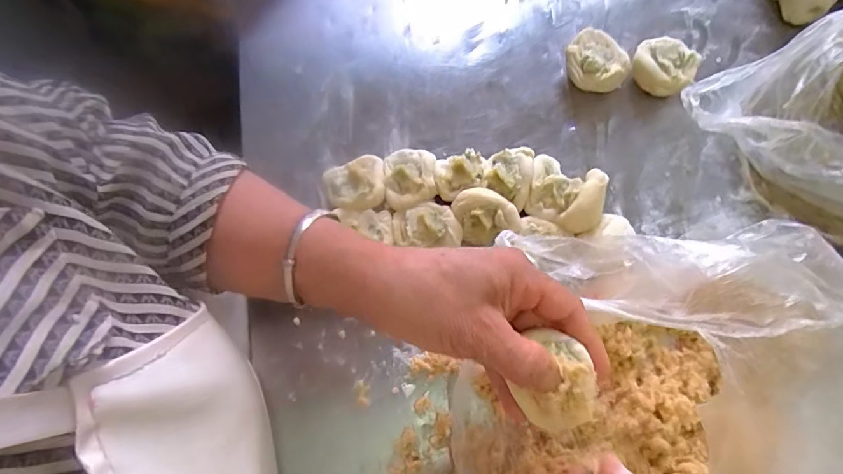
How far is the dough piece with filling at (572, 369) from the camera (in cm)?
27.7
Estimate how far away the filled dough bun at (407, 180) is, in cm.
38.4
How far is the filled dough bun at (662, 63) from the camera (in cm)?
39.8
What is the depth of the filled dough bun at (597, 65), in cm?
40.0
